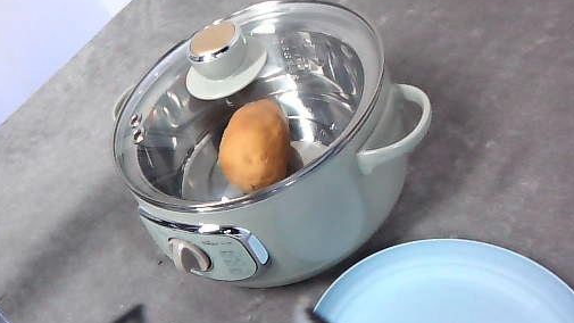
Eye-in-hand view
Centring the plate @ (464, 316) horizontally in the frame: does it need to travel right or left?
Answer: Left
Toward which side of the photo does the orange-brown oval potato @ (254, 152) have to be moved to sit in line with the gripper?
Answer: Left
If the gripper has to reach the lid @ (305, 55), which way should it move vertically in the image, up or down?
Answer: Up
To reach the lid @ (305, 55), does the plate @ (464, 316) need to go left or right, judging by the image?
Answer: Left
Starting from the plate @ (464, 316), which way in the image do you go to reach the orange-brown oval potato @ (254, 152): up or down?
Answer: Up
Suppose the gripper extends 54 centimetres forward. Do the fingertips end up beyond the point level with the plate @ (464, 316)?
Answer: Yes
